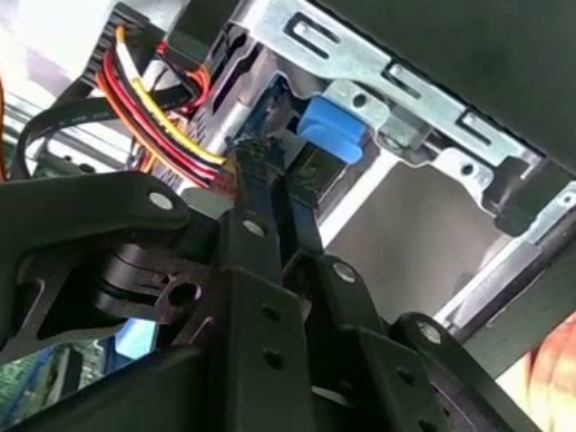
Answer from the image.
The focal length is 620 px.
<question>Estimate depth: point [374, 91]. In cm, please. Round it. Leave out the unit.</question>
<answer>15</answer>
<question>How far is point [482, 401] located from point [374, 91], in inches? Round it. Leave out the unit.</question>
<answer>3</answer>
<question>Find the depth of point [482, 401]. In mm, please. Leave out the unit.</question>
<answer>107</answer>
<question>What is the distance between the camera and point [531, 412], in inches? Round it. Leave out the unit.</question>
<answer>17</answer>
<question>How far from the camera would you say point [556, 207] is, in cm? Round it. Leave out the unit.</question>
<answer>16</answer>
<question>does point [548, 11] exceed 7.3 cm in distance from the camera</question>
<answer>yes</answer>
